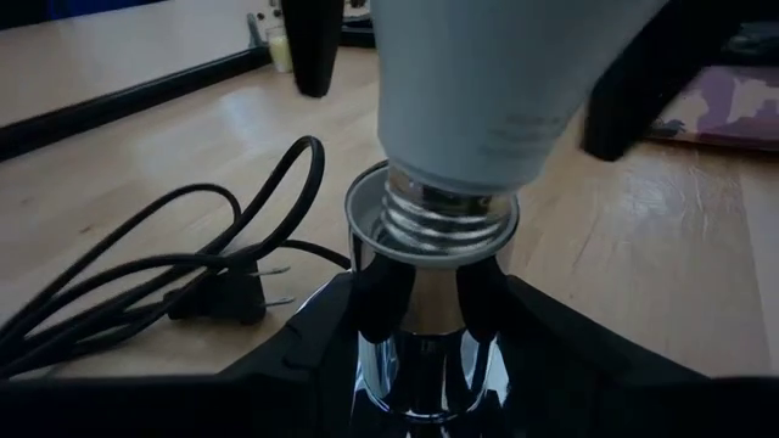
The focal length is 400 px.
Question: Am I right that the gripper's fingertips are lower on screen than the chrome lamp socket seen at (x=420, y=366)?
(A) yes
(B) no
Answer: B

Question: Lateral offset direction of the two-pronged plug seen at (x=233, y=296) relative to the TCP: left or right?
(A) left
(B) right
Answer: A

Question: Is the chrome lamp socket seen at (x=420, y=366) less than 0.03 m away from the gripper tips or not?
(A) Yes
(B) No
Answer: A

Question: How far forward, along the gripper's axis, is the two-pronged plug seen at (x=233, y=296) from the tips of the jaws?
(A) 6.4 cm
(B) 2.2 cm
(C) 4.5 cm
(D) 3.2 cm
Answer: C

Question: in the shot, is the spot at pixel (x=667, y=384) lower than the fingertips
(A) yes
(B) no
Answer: A

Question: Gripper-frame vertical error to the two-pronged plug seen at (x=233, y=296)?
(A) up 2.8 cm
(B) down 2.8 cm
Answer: B

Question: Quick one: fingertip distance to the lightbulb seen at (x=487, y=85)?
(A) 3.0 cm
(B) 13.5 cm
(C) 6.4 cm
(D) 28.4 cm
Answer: C

